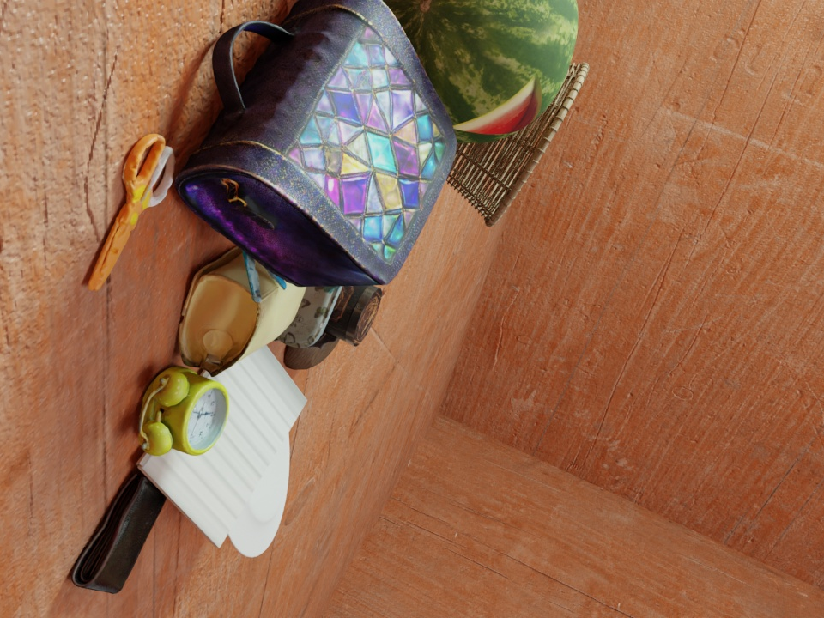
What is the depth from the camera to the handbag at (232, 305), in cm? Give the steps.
Edges: (258, 261), (196, 367)
Physical size parallel to the image plane ≈ 12.2 cm
Apparent size = √((258 - 196)² + (367 - 261)²) = 123 px
Focal length ≈ 790 px
Distance = focal length × physical size / apparent size = 790 × 12.2 / 123 = 78.4 cm
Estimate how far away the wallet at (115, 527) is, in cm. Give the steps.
Edges: (151, 481), (87, 589)
Physical size parallel to the image plane ≈ 12.9 cm
Apparent size = √((151 - 87)² + (589 - 481)²) = 126 px
Distance = focal length × physical size / apparent size = 790 × 12.9 / 126 = 80.9 cm
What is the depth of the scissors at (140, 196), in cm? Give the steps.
Edges: (146, 134), (98, 289)
Physical size parallel to the image plane ≈ 12.2 cm
Apparent size = √((146 - 98)² + (289 - 134)²) = 162 px
Distance = focal length × physical size / apparent size = 790 × 12.2 / 162 = 59.5 cm
